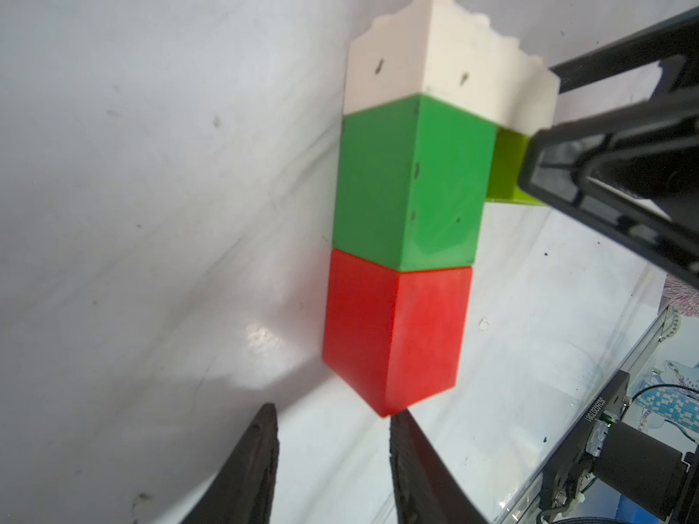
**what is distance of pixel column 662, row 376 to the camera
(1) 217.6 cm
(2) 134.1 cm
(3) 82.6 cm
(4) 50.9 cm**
4

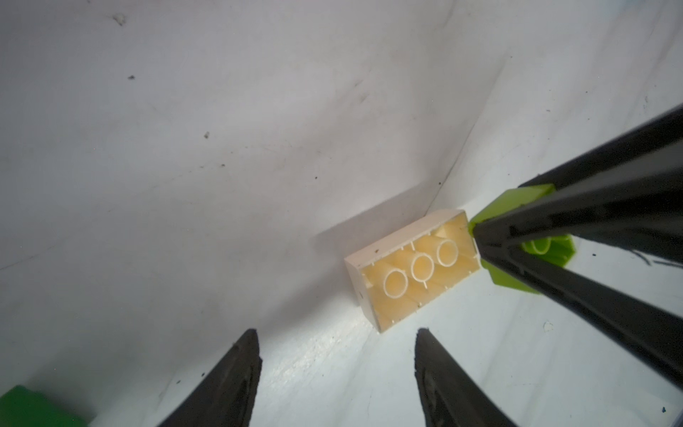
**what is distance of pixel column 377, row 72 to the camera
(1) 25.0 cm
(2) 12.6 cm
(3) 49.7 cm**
2

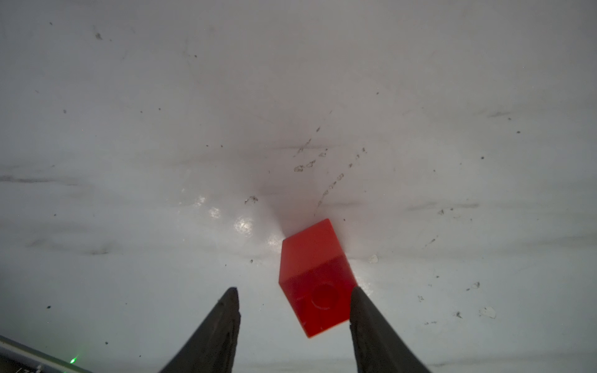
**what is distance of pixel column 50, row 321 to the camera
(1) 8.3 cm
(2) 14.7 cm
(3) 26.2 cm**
2

